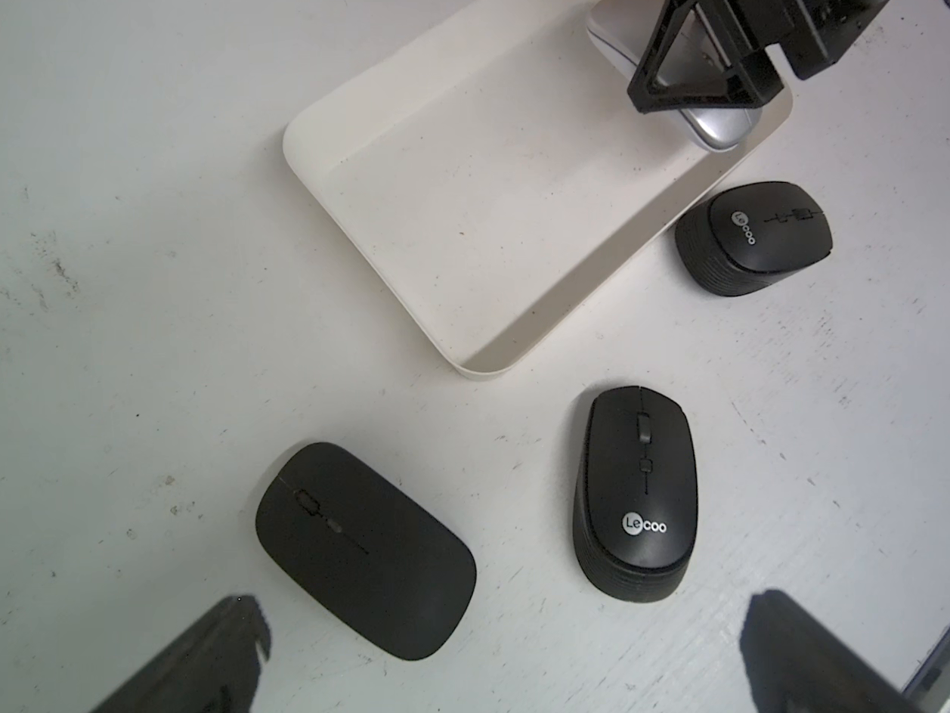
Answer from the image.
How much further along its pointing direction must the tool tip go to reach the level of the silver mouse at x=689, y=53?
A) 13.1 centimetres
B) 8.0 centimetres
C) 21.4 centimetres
C)
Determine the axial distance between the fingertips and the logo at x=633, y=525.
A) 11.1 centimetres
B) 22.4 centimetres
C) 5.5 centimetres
A)
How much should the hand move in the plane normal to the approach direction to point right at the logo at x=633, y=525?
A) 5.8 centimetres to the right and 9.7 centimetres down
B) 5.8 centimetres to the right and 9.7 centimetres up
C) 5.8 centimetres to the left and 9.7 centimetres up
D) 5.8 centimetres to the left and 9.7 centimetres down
A)
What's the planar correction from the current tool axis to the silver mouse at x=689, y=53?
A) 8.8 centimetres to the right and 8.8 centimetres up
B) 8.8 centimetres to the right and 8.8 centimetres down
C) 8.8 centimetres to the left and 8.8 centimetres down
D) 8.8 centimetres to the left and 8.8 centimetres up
A)
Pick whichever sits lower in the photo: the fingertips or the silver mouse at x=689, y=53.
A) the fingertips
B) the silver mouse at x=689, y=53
A)
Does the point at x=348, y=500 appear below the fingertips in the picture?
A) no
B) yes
A)
